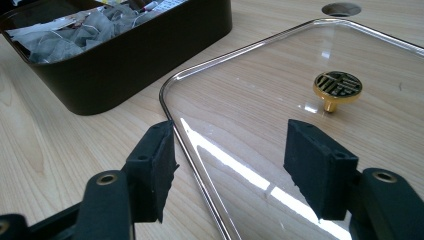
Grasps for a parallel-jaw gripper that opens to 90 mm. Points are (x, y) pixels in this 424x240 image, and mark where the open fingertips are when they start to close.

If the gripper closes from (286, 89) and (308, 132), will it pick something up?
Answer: No

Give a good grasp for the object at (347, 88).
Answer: [[296, 96], [369, 114]]

